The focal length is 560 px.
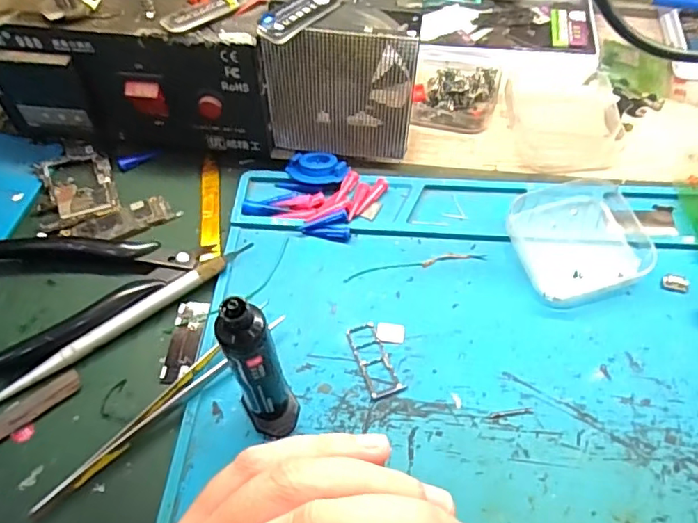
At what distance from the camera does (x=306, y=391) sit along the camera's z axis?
26.0 centimetres

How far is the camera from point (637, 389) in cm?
25.8

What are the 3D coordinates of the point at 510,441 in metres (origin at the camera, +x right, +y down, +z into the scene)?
(0.072, 0.081, 0.245)

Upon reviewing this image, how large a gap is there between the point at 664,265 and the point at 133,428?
27.6 centimetres

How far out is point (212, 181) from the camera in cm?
33.7

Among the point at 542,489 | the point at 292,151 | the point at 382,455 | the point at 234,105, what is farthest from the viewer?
the point at 292,151

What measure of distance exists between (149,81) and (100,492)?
0.671 ft

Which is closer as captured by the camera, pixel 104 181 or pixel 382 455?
pixel 382 455

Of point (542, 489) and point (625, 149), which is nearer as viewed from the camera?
point (542, 489)

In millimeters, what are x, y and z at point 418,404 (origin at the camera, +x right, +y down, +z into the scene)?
(32, 67, 256)

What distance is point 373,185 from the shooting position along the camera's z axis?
0.32 metres

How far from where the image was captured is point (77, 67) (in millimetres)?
295

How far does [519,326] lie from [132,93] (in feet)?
0.77

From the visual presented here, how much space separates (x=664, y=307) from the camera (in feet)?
0.92

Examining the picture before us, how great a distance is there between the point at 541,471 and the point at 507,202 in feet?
0.49

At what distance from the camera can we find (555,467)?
239 mm

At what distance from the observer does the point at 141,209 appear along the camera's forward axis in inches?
12.67

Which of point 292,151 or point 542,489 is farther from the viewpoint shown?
point 292,151

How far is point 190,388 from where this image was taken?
25.9 centimetres

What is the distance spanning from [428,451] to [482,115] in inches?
8.72

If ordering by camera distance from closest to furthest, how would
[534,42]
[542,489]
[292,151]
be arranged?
1. [542,489]
2. [292,151]
3. [534,42]

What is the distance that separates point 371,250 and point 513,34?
0.718 ft

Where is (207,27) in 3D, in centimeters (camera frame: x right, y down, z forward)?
(-7.0, -11.5, 27.7)
